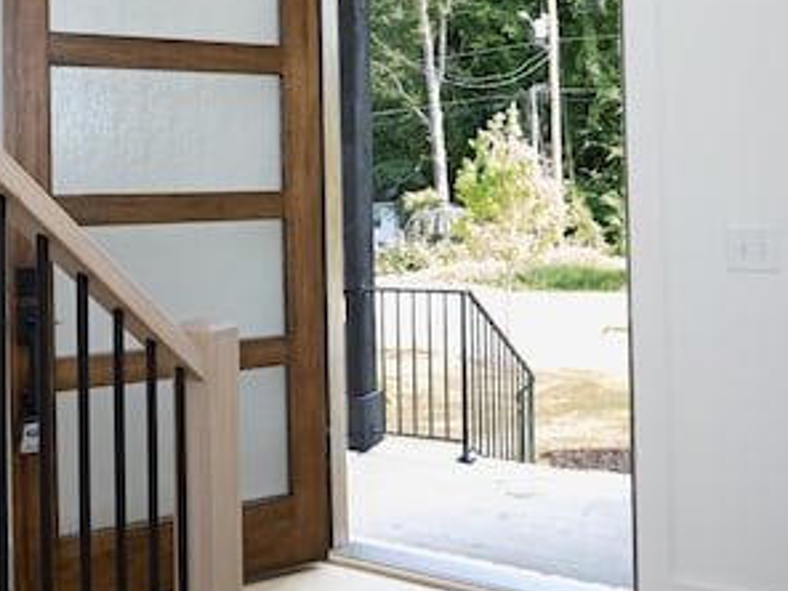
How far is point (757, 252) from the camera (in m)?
2.457
